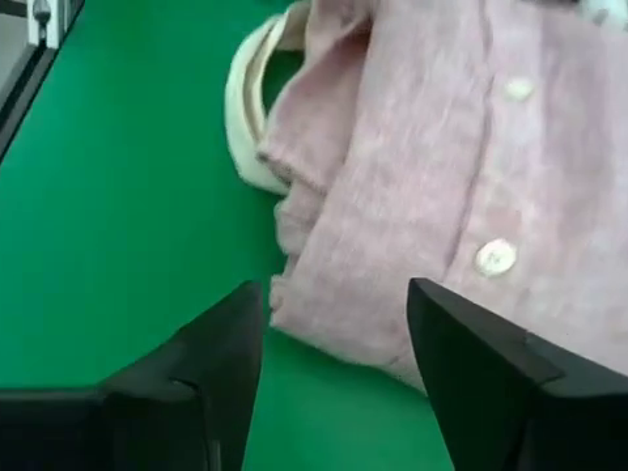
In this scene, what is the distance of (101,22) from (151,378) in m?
0.318

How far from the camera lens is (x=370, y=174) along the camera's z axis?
0.601ft

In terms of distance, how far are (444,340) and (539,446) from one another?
0.095 ft

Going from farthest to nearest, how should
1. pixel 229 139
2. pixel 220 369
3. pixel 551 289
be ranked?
pixel 229 139, pixel 551 289, pixel 220 369

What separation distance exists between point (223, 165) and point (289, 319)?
11.3 cm

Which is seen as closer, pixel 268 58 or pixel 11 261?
pixel 11 261

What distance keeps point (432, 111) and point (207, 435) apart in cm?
17.5

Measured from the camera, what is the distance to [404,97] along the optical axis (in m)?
0.199

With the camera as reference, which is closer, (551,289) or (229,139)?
(551,289)

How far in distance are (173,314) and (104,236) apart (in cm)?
5.8

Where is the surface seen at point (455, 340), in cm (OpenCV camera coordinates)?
(2.7, 2.0, 8.4)

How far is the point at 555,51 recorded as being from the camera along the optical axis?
0.783 feet

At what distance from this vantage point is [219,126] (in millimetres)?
270

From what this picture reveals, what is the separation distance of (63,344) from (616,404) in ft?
0.686

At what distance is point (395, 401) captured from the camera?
0.690 ft

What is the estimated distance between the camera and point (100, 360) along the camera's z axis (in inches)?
7.53

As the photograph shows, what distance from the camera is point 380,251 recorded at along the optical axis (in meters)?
0.176

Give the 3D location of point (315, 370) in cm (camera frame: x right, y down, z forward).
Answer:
(0.1, 6.6, 20.9)

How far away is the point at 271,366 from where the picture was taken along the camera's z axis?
20.6 centimetres

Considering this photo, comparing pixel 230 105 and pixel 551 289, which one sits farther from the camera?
pixel 230 105

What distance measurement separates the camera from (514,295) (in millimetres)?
175

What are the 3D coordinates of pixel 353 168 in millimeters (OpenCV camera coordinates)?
(17, -29, 184)

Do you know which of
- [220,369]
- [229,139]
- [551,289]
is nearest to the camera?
[220,369]
